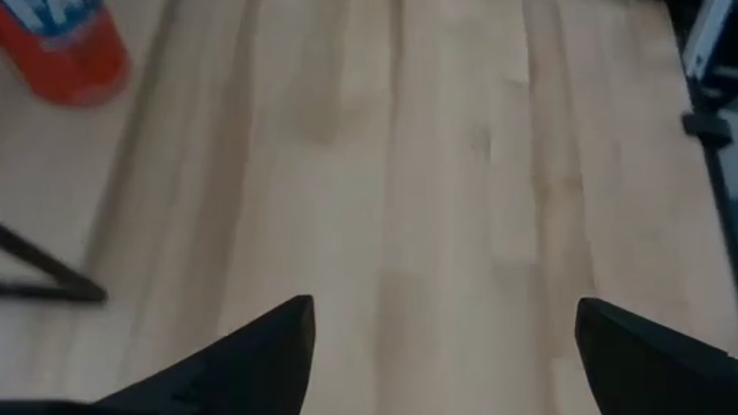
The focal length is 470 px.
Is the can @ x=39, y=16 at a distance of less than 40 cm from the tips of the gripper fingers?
yes

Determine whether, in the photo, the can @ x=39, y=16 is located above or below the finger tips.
above

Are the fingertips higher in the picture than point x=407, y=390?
yes

